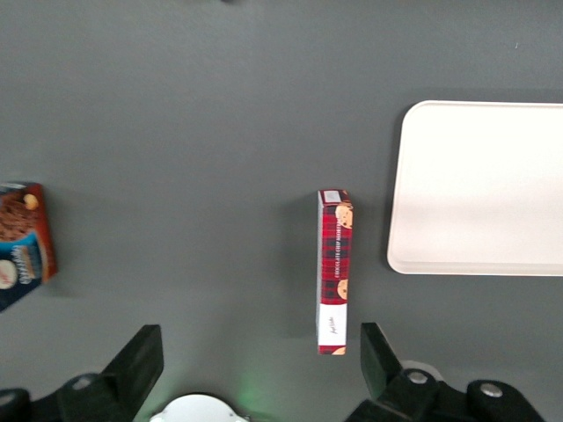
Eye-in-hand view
what is distance of the tray at (479, 189) to the camera
In meters, please. Answer: about 0.519 metres
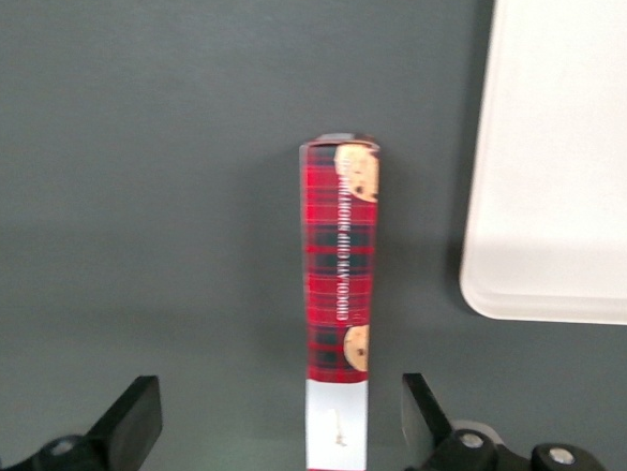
what is distance of the red cookie box at (341, 300) to the camera
In meters, please. Answer: about 0.240 metres
